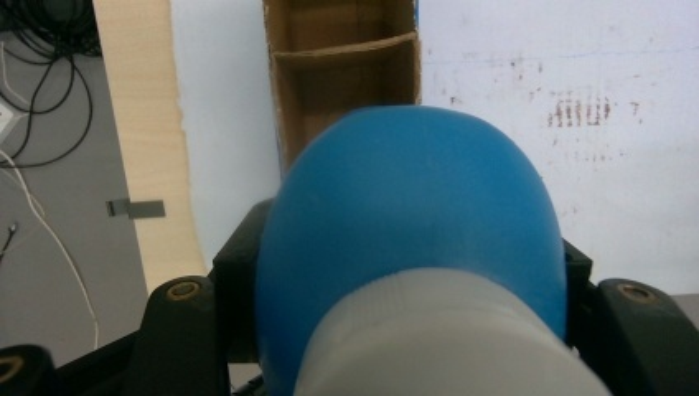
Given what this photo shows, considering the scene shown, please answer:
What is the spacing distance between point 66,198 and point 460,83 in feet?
4.175

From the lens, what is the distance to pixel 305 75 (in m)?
0.386

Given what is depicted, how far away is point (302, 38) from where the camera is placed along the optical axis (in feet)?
1.269

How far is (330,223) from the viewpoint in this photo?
0.070m

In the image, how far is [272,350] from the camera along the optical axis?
7.2cm

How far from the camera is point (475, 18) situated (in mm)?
387

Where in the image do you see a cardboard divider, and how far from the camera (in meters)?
(347, 51), 0.237 meters

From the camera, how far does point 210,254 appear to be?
449 millimetres

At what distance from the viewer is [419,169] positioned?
0.235 ft

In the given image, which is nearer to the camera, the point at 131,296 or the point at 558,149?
the point at 558,149

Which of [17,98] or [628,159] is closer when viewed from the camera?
[628,159]

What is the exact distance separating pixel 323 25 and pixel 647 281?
0.514 meters

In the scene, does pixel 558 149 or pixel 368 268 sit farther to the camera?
pixel 558 149

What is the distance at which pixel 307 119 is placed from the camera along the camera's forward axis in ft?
1.308

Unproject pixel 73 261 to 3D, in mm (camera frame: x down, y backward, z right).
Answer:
(212, -1182, -917)

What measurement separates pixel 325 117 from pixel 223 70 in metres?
0.127

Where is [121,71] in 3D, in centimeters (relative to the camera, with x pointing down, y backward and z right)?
(-14.5, -40.6, -26.0)

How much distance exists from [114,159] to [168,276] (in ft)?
2.787
